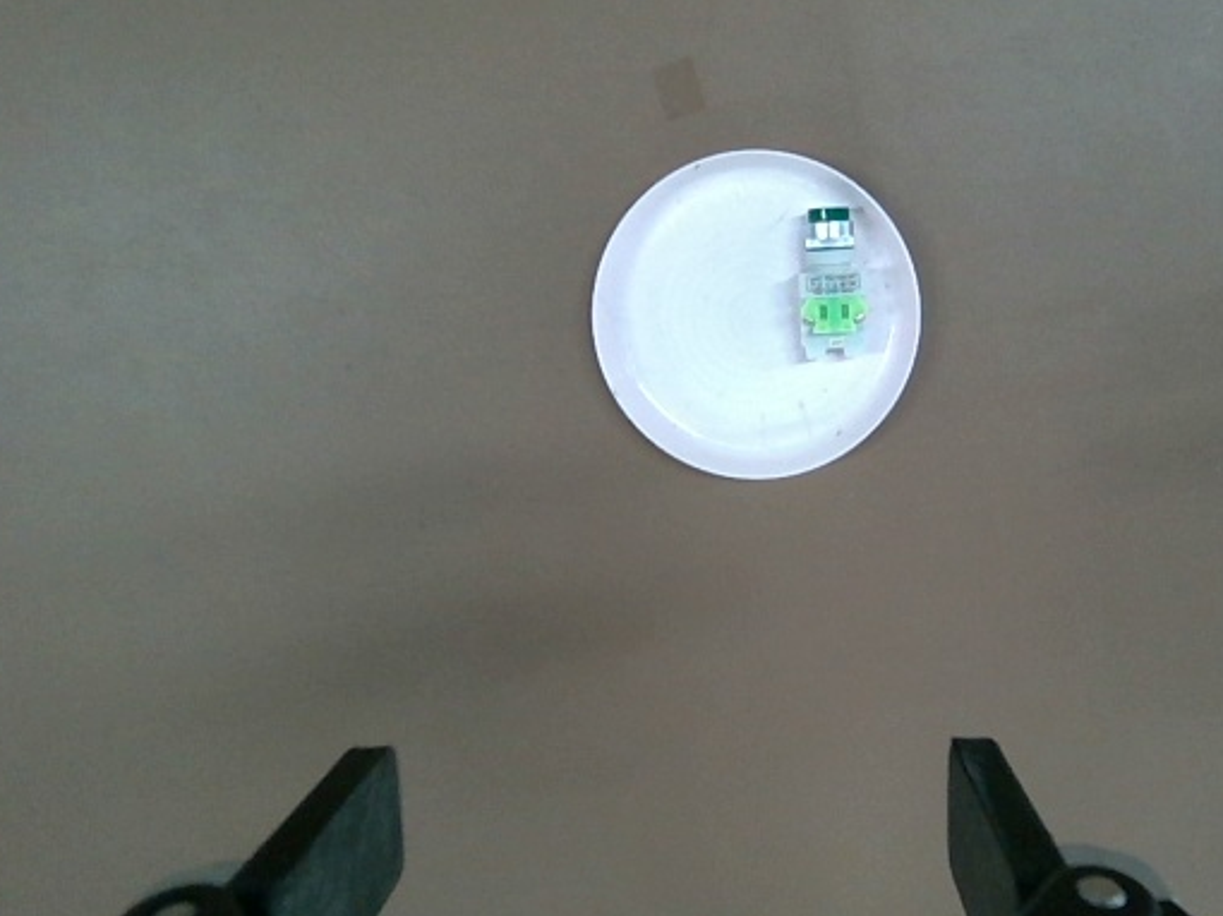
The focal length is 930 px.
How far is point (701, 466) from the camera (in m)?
0.544
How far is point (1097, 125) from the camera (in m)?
0.521
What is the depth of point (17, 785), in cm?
59.5
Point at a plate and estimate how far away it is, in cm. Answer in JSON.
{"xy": [696, 291], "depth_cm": 53.8}
